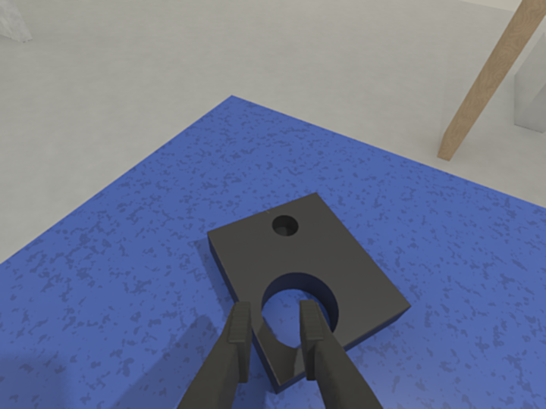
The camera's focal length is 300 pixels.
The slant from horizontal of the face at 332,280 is 0 degrees.
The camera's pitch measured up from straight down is 41 degrees.
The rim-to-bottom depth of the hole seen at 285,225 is 1.3 cm.
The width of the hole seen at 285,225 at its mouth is 1.7 cm.
